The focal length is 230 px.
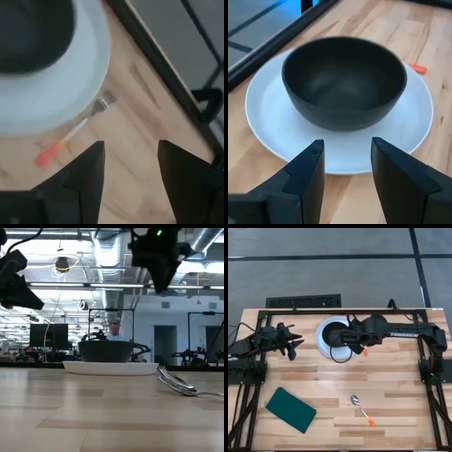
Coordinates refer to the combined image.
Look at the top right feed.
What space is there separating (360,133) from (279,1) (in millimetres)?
2538

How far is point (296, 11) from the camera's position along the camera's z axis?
228.3 centimetres

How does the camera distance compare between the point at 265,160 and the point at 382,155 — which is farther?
the point at 265,160

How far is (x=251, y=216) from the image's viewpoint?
3.5cm

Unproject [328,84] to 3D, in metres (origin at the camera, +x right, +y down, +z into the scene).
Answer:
(-0.017, -0.040, 0.340)

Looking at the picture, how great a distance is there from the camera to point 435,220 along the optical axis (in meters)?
0.057

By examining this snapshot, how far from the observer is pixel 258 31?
199.6 centimetres

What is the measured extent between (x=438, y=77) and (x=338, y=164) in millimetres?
247

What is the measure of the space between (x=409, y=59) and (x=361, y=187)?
270 mm

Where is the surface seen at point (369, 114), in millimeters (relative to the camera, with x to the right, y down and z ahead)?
(29, 2, 235)

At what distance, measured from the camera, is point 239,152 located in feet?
0.902

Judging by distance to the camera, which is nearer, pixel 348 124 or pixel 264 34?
pixel 348 124

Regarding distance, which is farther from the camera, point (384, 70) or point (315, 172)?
point (384, 70)

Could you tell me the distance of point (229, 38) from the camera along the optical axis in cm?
188.7

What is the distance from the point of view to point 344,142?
29.3 cm

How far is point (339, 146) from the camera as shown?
0.942ft

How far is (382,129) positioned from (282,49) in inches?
9.73
